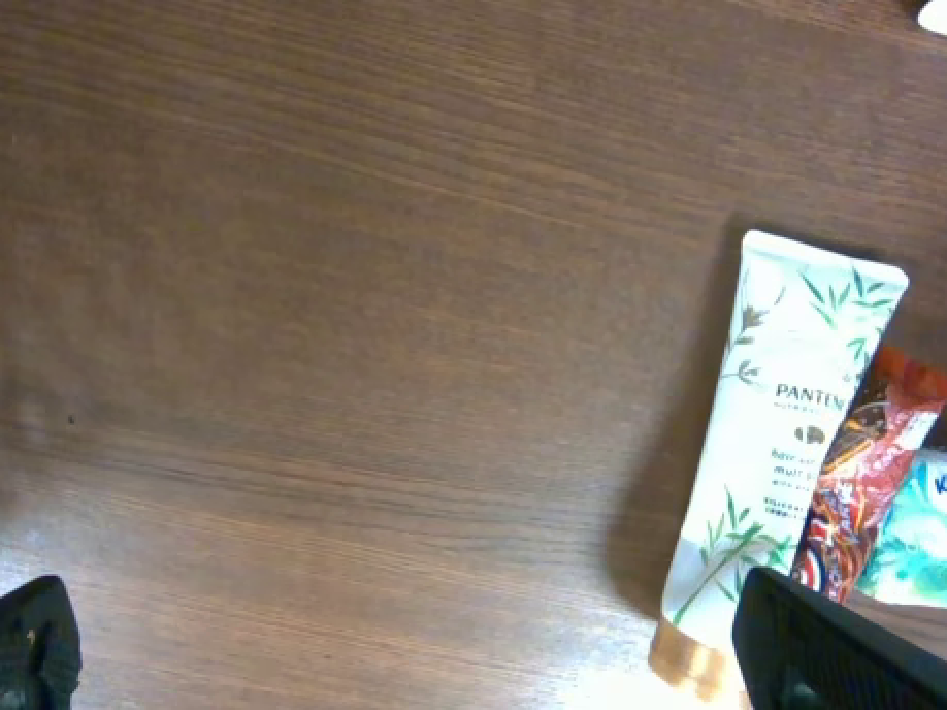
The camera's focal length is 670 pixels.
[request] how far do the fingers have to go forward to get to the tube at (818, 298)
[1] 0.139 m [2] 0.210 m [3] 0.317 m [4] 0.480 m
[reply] 2
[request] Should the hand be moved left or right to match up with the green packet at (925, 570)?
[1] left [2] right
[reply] 2
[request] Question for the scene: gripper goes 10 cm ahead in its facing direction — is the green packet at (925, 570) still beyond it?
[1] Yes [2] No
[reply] 1
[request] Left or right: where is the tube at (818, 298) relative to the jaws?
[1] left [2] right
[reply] 2
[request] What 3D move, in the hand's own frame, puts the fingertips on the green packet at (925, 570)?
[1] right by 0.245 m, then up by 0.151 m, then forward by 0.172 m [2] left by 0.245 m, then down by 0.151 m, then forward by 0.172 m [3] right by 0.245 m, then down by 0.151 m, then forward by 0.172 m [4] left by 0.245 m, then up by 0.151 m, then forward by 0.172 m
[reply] 3
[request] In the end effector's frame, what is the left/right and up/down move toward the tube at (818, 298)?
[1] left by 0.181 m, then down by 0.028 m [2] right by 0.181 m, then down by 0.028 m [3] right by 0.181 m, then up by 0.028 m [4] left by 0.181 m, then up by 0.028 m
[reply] 2
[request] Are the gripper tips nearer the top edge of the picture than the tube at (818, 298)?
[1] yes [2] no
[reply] 2
